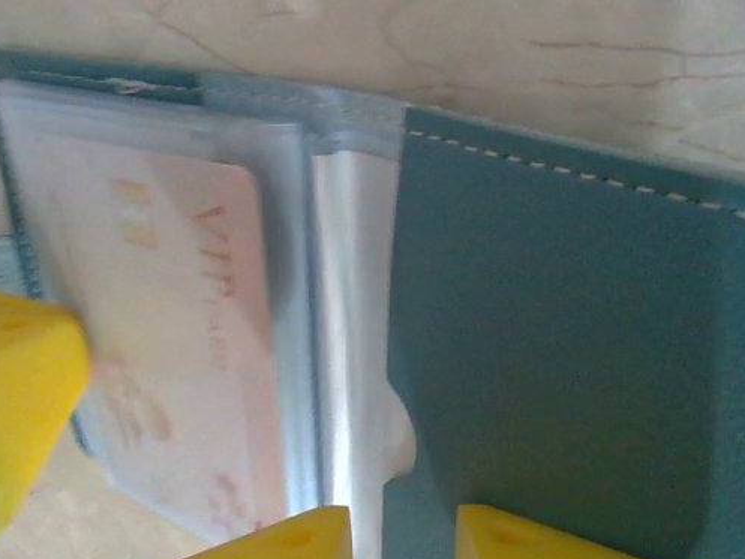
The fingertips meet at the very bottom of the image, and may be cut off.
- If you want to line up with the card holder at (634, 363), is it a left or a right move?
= right
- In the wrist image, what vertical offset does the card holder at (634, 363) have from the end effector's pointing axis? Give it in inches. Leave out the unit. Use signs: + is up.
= 1.5
